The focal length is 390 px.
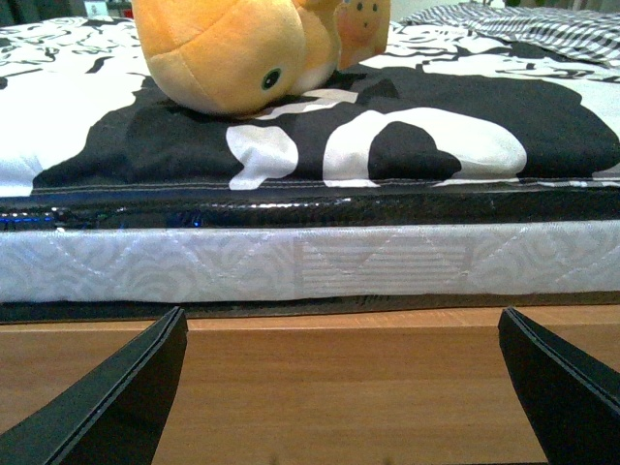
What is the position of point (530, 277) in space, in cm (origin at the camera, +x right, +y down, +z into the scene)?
(14.6, 2.8, 25.3)

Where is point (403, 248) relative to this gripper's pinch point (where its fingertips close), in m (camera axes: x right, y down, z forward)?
(0.050, -0.015, 0.135)

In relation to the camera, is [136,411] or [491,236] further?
[491,236]

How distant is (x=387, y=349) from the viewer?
262 millimetres

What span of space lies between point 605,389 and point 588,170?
0.210 metres

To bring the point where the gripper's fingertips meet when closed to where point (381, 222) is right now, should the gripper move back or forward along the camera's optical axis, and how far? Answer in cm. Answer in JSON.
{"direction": "forward", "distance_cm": 13.1}

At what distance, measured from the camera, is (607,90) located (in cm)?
28.0

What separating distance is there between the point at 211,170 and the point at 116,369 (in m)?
0.169

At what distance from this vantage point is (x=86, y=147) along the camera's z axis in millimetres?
230

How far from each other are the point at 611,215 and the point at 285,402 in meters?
0.251

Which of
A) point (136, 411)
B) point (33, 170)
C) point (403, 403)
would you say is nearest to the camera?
point (136, 411)

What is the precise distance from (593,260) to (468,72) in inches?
8.97

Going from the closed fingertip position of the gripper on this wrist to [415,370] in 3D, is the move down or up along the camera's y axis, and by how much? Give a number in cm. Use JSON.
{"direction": "down", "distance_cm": 7.3}

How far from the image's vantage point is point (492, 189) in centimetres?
22.8

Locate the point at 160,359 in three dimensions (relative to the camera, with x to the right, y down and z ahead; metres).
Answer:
(-0.033, 0.027, 0.083)

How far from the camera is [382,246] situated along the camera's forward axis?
0.234 m

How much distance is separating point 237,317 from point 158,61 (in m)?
0.166

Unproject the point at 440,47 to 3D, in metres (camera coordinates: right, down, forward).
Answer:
(0.201, -0.289, 0.588)

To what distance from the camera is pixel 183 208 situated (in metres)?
0.229

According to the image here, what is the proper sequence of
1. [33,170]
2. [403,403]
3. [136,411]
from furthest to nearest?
[403,403]
[33,170]
[136,411]

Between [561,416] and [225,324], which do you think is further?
[225,324]

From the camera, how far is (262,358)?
0.864ft

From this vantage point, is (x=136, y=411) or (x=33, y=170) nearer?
(x=136, y=411)

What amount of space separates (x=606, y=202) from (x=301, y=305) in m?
0.200

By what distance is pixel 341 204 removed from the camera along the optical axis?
0.225 m

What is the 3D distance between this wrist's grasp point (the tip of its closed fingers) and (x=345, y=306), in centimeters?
16.2

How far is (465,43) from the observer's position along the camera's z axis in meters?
0.656
